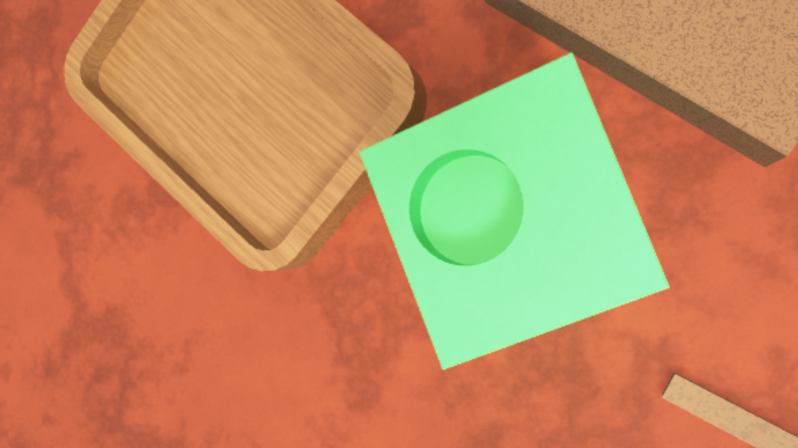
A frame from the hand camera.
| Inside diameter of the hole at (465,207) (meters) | 0.036 metres |
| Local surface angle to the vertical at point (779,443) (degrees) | 90° |
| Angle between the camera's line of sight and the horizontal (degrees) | 73° |
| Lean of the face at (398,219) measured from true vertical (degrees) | 90° |
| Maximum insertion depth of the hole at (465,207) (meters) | 0.014 metres |
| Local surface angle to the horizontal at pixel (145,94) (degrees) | 0° |
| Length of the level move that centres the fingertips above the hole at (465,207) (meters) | 0.054 metres |
